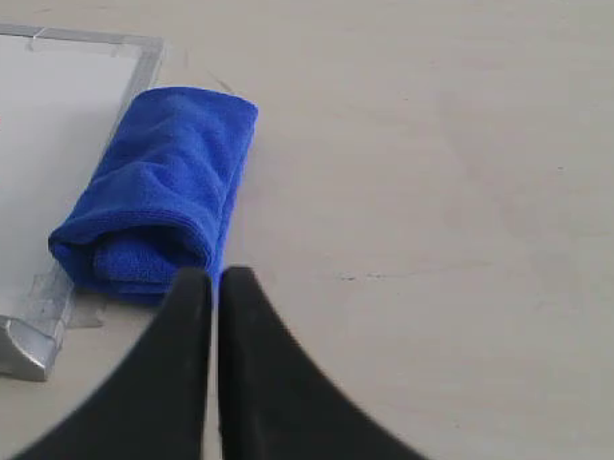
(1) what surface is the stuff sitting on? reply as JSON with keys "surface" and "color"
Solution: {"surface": "wood-look tabletop", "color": "light beige"}
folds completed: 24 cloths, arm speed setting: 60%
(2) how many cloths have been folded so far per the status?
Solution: 24 cloths
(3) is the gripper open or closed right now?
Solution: The gripper is closed or very nearly closed, with its fingertips almost touching.
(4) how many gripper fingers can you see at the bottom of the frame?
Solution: Two fingers
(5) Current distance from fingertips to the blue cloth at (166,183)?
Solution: 217 millimeters
